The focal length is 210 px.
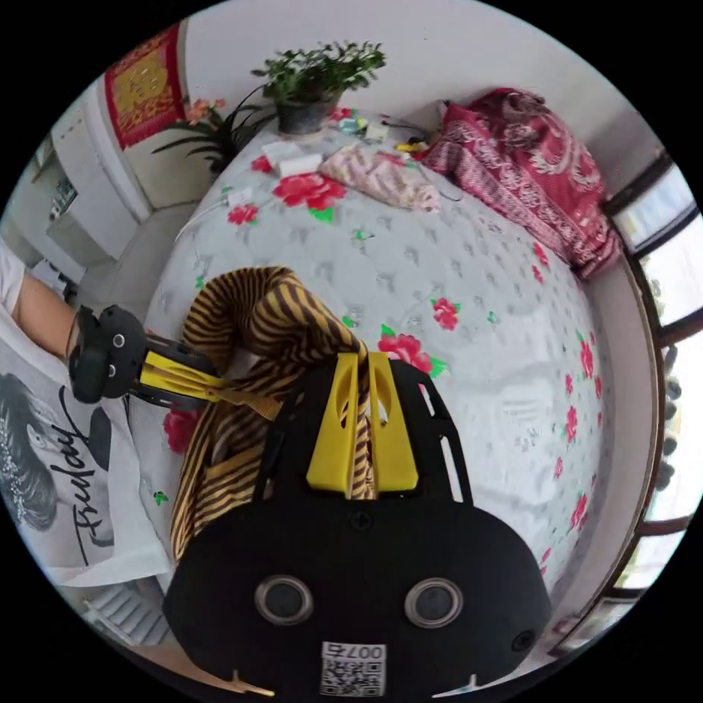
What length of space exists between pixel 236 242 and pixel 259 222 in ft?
0.22

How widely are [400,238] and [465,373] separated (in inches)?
12.74

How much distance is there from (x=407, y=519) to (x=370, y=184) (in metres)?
0.58

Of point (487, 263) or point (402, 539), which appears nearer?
point (402, 539)

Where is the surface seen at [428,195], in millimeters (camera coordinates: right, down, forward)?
(198, -405, 441)

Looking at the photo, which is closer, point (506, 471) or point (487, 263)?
point (506, 471)

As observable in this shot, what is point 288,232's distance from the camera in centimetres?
37.9

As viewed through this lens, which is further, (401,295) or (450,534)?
(401,295)

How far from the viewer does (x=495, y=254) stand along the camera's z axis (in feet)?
1.64

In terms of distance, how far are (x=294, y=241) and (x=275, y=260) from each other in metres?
0.06

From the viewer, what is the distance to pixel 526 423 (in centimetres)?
40.0

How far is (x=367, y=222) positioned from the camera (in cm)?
42.0

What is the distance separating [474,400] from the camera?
38.0 cm

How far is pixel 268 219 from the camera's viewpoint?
377 millimetres

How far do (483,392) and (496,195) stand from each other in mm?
709

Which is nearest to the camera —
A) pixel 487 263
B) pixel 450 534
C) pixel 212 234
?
pixel 450 534

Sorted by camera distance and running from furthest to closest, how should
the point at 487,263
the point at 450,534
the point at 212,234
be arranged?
the point at 487,263 → the point at 212,234 → the point at 450,534

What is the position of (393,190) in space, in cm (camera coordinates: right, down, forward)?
(9.7, -38.2, 41.2)

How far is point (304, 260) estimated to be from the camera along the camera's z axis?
14.62 inches

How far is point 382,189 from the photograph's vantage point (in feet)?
1.36

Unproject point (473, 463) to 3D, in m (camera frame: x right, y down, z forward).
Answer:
(0.249, 0.226, 0.350)

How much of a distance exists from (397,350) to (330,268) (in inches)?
7.71

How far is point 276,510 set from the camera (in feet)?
0.15
